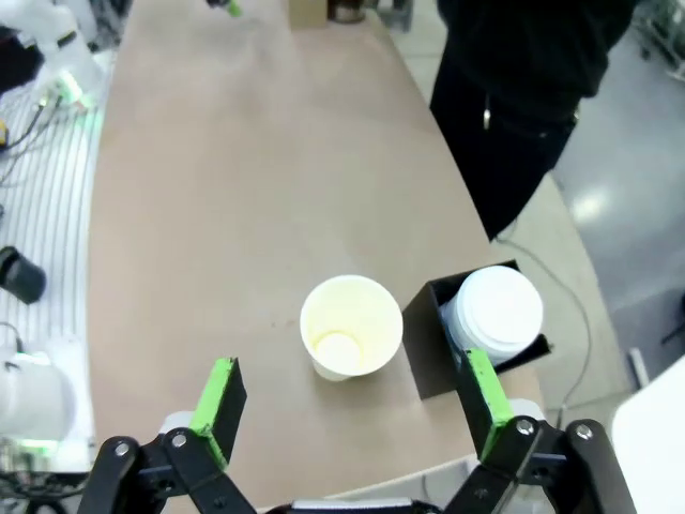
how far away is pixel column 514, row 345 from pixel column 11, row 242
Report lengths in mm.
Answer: approximately 928 millimetres
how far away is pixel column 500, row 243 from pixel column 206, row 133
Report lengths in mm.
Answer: approximately 1370 millimetres
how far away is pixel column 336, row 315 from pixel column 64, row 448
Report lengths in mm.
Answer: approximately 489 millimetres
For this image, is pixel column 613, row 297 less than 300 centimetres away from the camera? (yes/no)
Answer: yes
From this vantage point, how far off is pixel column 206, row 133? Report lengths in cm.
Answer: approximately 59.3 centimetres
